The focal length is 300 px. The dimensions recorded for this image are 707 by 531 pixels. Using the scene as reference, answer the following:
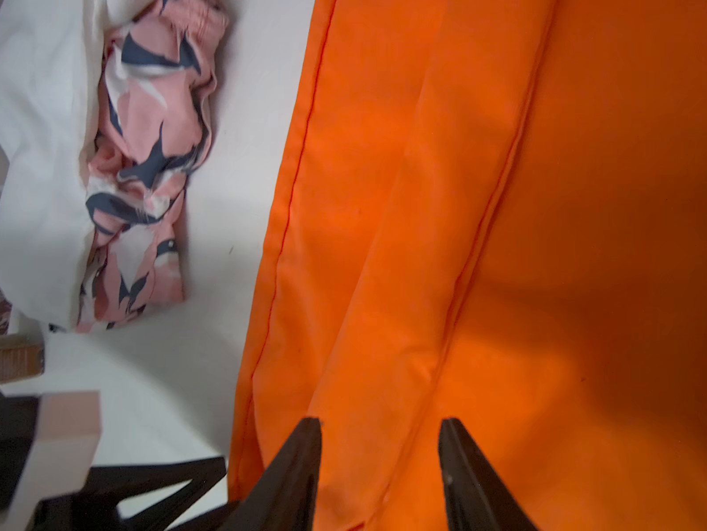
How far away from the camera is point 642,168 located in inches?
4.46

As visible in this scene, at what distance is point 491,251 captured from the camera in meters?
0.14

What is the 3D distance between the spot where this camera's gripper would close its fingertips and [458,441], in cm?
2.7

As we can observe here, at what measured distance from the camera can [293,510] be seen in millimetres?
70

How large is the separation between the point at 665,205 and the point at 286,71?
248 mm

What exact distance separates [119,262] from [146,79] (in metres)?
0.17

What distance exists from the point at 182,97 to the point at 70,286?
247 mm

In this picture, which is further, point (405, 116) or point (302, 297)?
point (302, 297)

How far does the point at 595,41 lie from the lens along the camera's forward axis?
0.396ft

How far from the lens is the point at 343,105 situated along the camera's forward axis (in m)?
0.19

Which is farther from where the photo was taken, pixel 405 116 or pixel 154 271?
pixel 154 271

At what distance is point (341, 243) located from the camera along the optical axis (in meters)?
0.19

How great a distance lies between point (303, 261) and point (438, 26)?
151mm

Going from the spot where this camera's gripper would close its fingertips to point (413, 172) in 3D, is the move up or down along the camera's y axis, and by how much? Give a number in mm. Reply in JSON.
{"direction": "up", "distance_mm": 94}

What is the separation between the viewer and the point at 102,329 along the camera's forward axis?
1.138 feet

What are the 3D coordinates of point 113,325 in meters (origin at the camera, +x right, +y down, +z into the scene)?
(-0.251, 0.059, 0.335)

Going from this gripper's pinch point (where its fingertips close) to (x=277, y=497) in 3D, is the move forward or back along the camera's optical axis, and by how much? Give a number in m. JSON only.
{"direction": "back", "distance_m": 0.031}

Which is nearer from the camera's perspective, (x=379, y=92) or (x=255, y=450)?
(x=379, y=92)

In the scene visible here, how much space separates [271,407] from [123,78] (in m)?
0.28

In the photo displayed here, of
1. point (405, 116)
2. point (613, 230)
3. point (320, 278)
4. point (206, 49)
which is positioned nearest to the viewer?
point (613, 230)

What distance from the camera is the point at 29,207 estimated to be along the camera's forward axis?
374 mm

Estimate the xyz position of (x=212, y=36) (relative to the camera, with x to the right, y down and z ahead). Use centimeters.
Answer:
(-11.2, -17.1, 24.7)

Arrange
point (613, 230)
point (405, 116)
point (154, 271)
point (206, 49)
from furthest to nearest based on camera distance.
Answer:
point (154, 271)
point (206, 49)
point (405, 116)
point (613, 230)

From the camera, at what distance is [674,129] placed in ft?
0.36

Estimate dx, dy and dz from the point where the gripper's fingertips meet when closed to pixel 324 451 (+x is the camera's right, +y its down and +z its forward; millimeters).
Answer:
(-24, 47, 73)

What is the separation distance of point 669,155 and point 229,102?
29.6 centimetres

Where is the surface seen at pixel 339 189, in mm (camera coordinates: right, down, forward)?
(-9, -46, 193)
